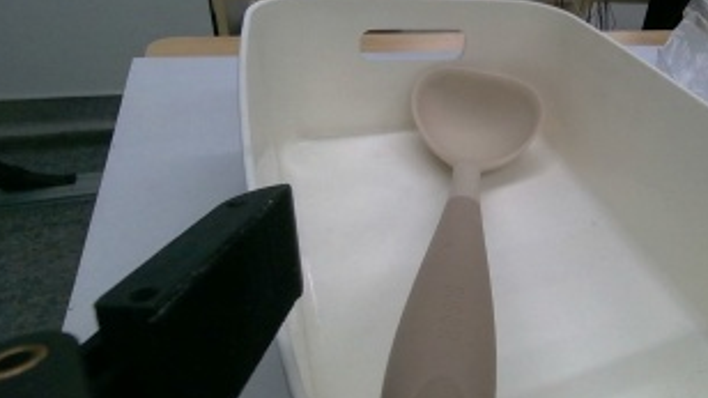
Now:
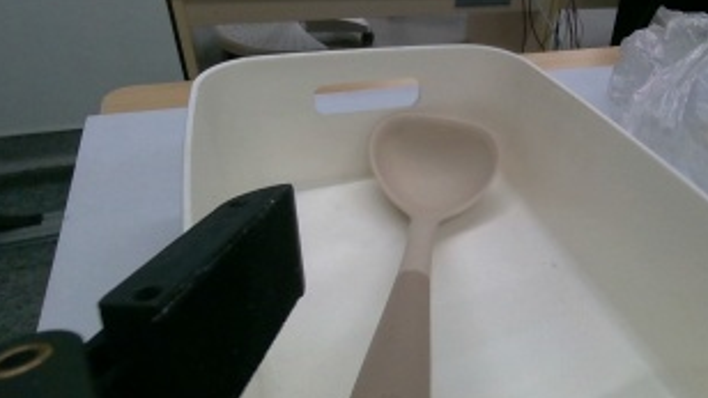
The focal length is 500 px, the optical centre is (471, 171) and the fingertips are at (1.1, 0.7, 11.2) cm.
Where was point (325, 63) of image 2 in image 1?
[373, 5]
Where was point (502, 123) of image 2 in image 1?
[545, 81]
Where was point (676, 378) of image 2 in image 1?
out of view
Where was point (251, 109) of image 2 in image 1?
[299, 47]
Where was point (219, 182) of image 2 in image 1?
[266, 114]
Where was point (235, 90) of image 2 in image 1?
[286, 25]
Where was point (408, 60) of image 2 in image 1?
[454, 10]
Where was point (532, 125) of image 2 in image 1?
[577, 82]
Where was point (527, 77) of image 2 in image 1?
[575, 33]
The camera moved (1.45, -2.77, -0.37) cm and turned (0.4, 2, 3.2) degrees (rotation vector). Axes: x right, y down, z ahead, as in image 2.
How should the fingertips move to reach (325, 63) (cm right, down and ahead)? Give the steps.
Same point in image 1: (373, 5)
Lens distortion: small
Corrected for the turn = (373, 5) rotated by (-0.4, -2, -3.2) degrees = (346, 14)
Disparity in y = 14 - 63 = -49 px
Pixels from centre = 14 - 171 = -157 px
Depth = (focal length * move down - pixels from centre * move ahead) / disparity = (500 * (-2.77) - (-157) * (-0.37)) / (-49) = (-1385 - 58.09) / (-49) = -1443.09 / (-49) = 29.5 cm
Right of the camera = (x - centre x) * depth / focal length = (325 - 471) * 29.5 / 500 = -8.6 cm
Down from the camera = (y - centre y) * depth / focal length = (63 - 171) * 29.5 / 500 = -6.4 cm
Offset = (right, down, depth) - fingertips = (-8.6, -6.4, 29.5) - (1.1, 0.7, 11.2) = (-9.7, -7.1, 18.3) cm
Would closing now pinch that exact spot? no
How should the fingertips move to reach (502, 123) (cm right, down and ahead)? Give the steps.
Same point in image 1: (545, 81)
Lens distortion: small
Corrected for the turn = (545, 81) rotated by (-0.4, -2, -3.2) degrees = (522, 82)
Disparity in y = 82 - 123 = -41 px
Pixels from centre = 82 - 171 = -89 px
Depth = (focal length * move down - pixels from centre * move ahead) / disparity = (500 * (-2.77) - (-89) * (-0.37)) / (-41) = (-1385 - 32.93) / (-41) = -1417.93 / (-41) = 34.6 cm
Right of the camera = (x - centre x) * depth / focal length = (502 - 471) * 34.6 / 500 = 2.1 cm
Down from the camera = (y - centre y) * depth / focal length = (123 - 171) * 34.6 / 500 = -3.3 cm
Offset = (right, down, depth) - fingertips = (2.1, -3.3, 34.6) - (1.1, 0.7, 11.2) = (1.0, -4.0, 23.4) cm
Would closing now pinch that exact spot? no
